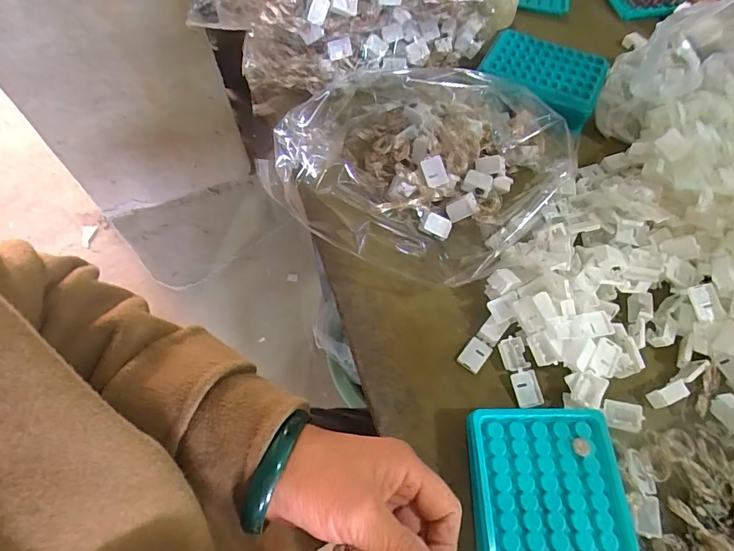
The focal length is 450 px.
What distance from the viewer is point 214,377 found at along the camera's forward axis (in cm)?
26.1

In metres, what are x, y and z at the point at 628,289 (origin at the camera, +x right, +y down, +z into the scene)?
(0.216, 0.012, 0.373)

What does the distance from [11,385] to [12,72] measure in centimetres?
96.3

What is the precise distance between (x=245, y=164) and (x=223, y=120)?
0.195 m

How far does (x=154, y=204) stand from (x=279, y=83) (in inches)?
35.19

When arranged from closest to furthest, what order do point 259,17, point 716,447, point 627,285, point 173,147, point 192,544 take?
point 192,544
point 716,447
point 627,285
point 259,17
point 173,147

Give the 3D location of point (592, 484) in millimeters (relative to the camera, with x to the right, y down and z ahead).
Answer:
(151, 140, 300)

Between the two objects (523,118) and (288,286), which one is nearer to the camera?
(523,118)

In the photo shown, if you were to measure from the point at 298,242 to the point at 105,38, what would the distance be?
58.1 cm

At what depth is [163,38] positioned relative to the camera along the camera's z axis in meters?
0.889

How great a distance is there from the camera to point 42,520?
0.169 meters

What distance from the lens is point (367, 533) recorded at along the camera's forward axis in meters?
0.223

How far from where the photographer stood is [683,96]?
17.32 inches

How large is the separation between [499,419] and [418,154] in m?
0.249

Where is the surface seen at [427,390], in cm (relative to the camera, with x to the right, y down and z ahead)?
(4.8, 9.1, 35.7)

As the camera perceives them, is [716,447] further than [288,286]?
No

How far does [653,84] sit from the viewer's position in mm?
413

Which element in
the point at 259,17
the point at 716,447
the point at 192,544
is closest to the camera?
the point at 192,544

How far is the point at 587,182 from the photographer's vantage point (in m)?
0.442

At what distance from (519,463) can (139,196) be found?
1.205 meters

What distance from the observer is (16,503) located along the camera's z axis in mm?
166

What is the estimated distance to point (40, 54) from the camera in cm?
84.8

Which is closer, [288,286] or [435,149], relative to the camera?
[435,149]
